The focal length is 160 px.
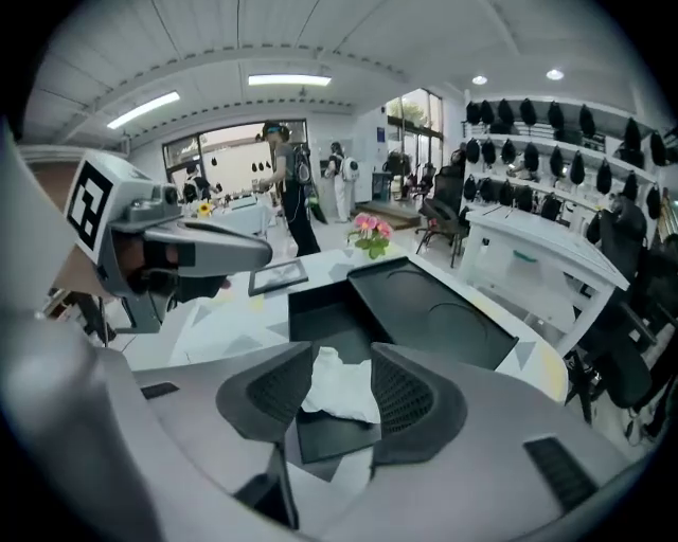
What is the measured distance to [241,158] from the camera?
3.058 metres

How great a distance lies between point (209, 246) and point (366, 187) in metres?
4.345

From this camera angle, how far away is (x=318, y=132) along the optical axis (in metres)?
3.276

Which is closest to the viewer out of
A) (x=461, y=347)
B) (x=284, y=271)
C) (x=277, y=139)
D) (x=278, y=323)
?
(x=461, y=347)

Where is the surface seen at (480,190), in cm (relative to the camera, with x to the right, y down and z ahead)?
(146.3, -80.0, 127.7)

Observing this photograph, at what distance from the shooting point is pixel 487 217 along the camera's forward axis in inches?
16.93

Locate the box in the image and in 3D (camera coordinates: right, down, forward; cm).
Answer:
[328, 308], at (-2.5, 8.6, 31.6)

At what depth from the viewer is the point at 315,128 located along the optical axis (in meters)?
3.211

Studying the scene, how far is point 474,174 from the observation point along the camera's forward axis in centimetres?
128.1

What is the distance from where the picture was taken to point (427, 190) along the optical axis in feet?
14.044

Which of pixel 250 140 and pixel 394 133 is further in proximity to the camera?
pixel 394 133

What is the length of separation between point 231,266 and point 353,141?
15.147 ft

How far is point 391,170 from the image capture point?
4.163 meters

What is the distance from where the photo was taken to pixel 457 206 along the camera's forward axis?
192.8 centimetres

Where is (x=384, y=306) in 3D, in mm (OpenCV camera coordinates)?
(61, 58, 220)

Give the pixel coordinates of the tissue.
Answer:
(340, 390)

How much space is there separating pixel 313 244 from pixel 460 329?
1.696 meters

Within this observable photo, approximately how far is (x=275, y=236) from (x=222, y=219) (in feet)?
5.715

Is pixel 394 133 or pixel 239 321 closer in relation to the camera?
pixel 239 321
